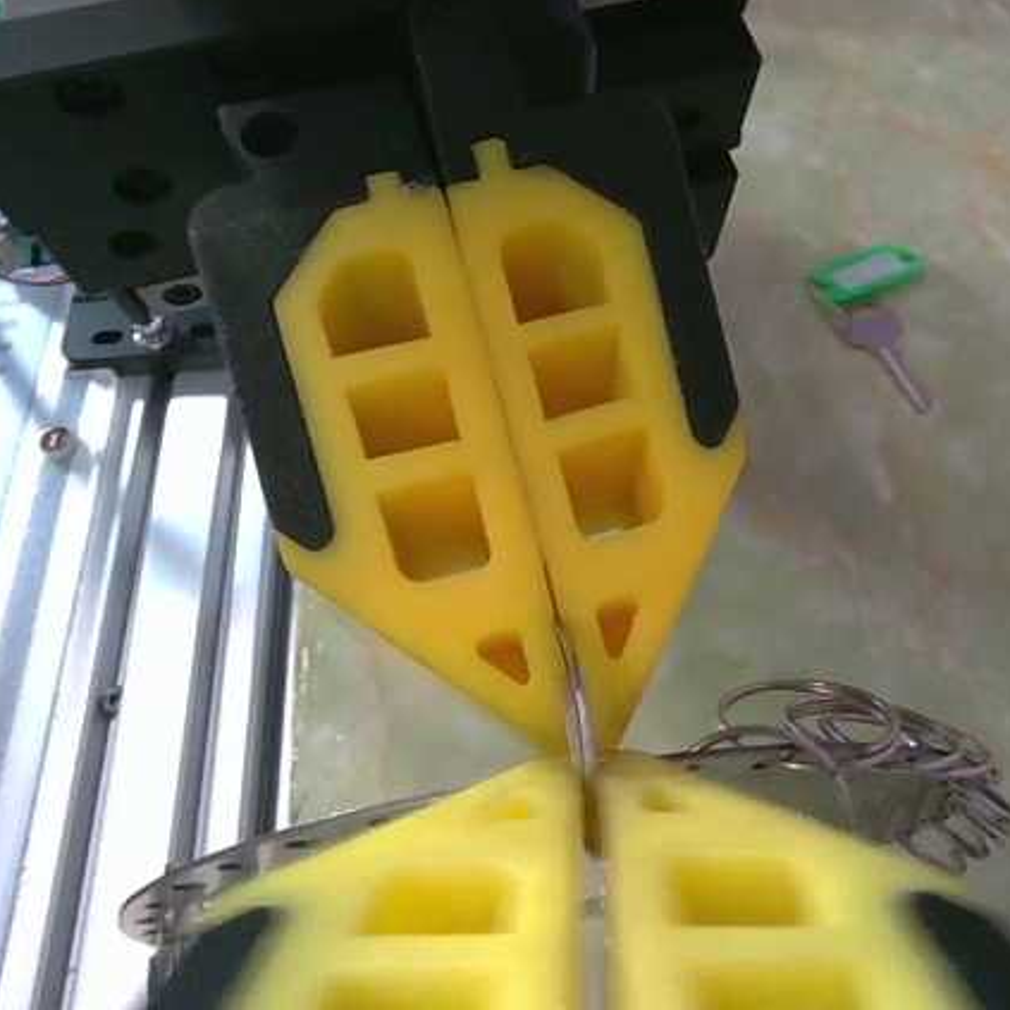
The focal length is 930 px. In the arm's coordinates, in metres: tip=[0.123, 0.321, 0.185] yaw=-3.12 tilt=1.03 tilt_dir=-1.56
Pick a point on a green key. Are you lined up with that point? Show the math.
Green key: at (865, 278)
Spot straight below the gripper: (584, 965)
Offset right in the picture ≈ 0.110 m
Offset up in the picture ≈ 0.224 m
Picture right, in the arm's axes = (cos(yaw), sin(yaw)) = (cos(-3.12), sin(-3.12)) = (-1.000, -0.022)
Picture up, in the arm's axes = (-sin(yaw), cos(yaw)) = (0.022, -1.000)
Move = offset right × picture right + offset up × picture up = 0.110 × (-1.000, -0.022) + 0.224 × (0.022, -1.000) = (-0.105, -0.226) m
Goal = tip + move = (0.123, 0.321) + (-0.105, -0.226) = (0.018, 0.095) m
Distance to move = √((-0.105)² + (-0.226)²) = 0.249 m
Lined up (within 0.02 m)? 0.249 ≥ 0.02, so no
